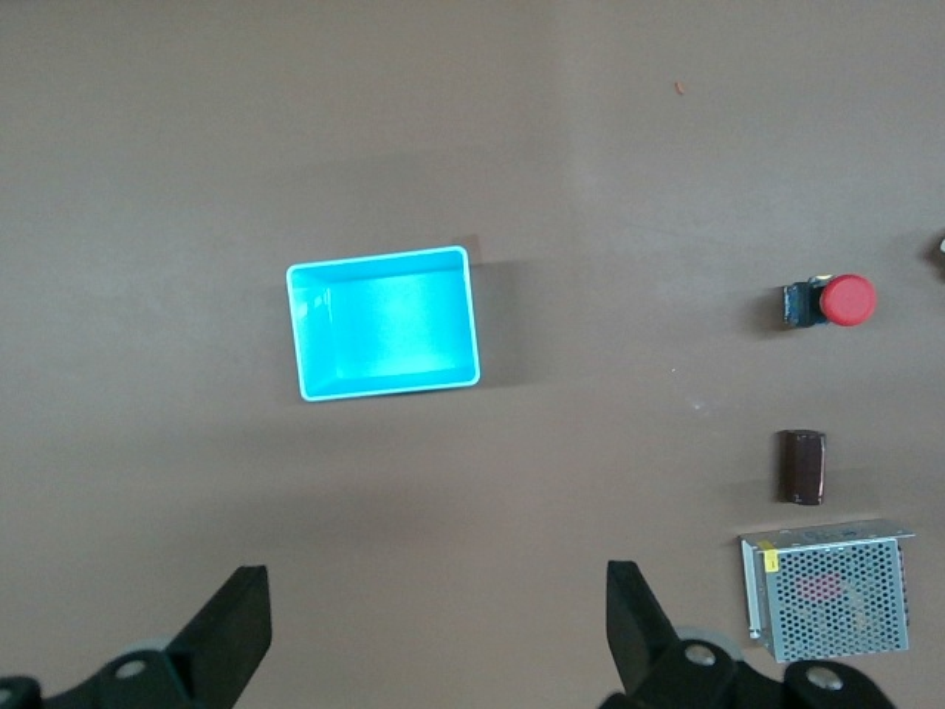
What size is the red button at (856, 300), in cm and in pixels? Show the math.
Physical size ≈ 4.0 cm
Edges: (821, 300), (876, 300)
Size in pixels = 876 - 821 = 55 px
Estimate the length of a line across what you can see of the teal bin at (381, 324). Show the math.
Physical size ≈ 15.5 cm
Edges: (293, 334), (473, 315)
Size in pixels = √((473 - 293)² + (334 - 315)²) = 181 px
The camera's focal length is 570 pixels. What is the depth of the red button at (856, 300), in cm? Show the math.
Distance from the camera = focal length · physical size / size in pixels = 570 · 4.0 / 55 = 41.5 cm
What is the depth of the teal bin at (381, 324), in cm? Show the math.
Distance from the camera = focal length · physical size / size in pixels = 570 · 15.5 / 181 = 48.8 cm
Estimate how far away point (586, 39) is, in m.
0.494
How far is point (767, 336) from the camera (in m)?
0.501
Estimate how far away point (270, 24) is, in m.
0.509
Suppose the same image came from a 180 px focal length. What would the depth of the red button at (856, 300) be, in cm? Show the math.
Distance from the camera = focal length · physical size / size in pixels = 180 · 4.0 / 55 = 13.1 cm
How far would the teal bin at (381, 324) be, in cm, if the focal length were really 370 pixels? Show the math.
Distance from the camera = focal length · physical size / size in pixels = 370 · 15.5 / 181 = 31.7 cm
